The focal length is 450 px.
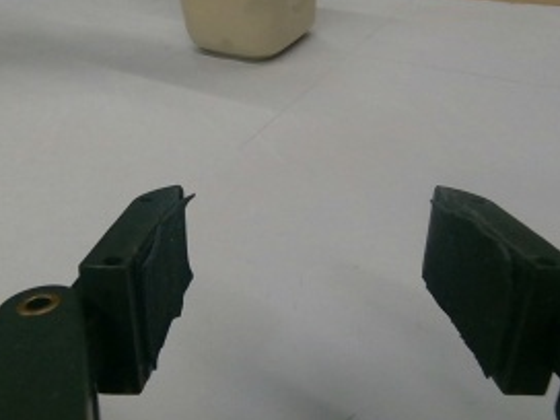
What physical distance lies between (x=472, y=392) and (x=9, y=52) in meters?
0.406

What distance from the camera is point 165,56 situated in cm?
33.3

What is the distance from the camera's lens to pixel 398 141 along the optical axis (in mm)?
229

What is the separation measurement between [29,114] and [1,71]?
0.296 ft

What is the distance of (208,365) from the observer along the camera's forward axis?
14.2 cm

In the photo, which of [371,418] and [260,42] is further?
[260,42]

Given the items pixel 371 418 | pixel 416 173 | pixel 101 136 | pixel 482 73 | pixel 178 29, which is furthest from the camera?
pixel 178 29

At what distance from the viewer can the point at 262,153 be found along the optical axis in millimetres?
229

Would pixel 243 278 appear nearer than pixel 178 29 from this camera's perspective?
Yes

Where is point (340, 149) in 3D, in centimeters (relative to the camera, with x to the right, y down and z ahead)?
(3.1, -3.1, 22.7)

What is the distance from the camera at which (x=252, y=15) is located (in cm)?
28.7

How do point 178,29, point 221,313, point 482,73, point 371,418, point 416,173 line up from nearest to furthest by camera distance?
point 371,418, point 221,313, point 416,173, point 482,73, point 178,29

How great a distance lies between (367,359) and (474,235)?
71 mm

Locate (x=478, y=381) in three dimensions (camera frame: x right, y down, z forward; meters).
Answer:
(0.059, 0.051, 0.133)

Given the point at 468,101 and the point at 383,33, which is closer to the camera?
the point at 468,101

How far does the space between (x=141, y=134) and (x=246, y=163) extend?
0.230ft

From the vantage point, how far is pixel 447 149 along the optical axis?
0.726 feet

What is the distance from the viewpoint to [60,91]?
300 millimetres

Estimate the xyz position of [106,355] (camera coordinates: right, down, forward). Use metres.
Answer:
(-0.029, 0.024, 0.073)

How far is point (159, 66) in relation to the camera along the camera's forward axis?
321 millimetres

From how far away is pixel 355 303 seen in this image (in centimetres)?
15.6

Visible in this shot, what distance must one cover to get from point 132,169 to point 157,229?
0.154m

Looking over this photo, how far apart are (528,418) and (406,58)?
0.241 metres
